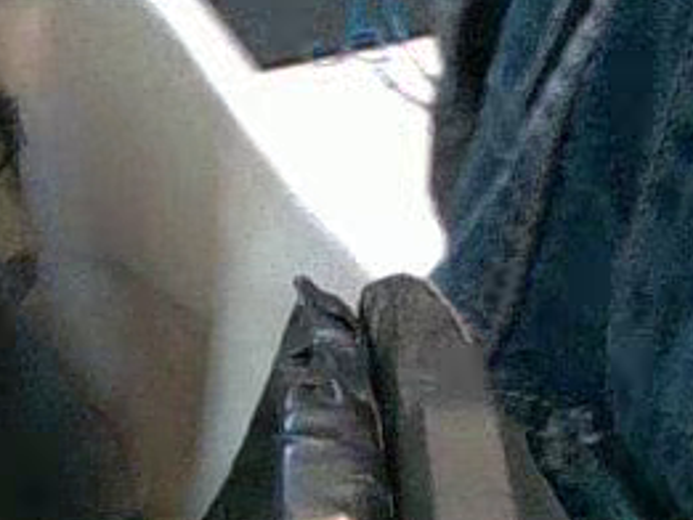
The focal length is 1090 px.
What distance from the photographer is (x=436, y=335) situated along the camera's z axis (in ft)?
0.29

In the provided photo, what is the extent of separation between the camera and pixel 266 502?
2.82 inches

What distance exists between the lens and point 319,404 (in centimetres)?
8.0

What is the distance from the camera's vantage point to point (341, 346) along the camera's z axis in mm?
89

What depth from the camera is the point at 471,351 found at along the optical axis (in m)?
0.09

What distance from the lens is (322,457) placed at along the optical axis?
2.92 inches
